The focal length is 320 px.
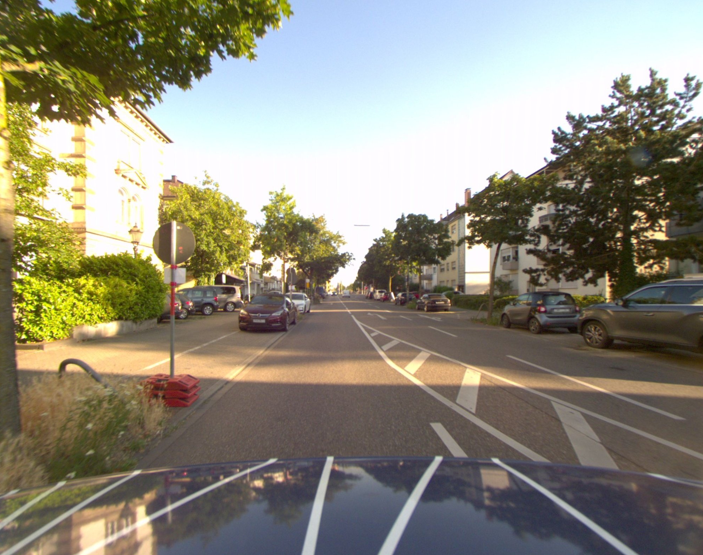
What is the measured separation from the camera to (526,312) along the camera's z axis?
12558mm

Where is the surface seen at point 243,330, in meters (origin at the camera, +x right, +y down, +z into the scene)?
(-3.95, 1.91, 11.27)

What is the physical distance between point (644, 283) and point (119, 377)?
22.5 meters

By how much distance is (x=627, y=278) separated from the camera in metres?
15.7

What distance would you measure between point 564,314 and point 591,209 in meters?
5.76

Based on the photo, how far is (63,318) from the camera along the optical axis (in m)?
7.69

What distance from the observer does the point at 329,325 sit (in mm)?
14785

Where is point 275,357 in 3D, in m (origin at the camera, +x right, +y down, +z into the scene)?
(-2.00, 2.06, 8.03)

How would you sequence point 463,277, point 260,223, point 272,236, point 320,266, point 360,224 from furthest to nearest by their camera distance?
point 463,277 → point 320,266 → point 360,224 → point 260,223 → point 272,236

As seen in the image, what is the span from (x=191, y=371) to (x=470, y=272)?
43.7 meters

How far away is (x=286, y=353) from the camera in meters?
8.49

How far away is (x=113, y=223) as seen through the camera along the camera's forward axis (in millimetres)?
17974

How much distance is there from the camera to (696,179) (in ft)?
41.3

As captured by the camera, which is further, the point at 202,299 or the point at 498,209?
the point at 202,299

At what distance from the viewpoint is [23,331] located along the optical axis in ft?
23.0

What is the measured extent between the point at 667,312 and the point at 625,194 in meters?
8.99

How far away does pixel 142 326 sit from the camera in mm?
11082

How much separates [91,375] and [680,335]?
11876 mm

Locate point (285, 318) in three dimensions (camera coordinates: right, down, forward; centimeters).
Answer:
(-250, 151, 1163)

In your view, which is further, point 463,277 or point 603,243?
point 463,277

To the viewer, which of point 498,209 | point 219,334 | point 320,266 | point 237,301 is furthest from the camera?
point 320,266

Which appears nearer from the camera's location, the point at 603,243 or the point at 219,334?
the point at 219,334

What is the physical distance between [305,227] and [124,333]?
10.5 metres
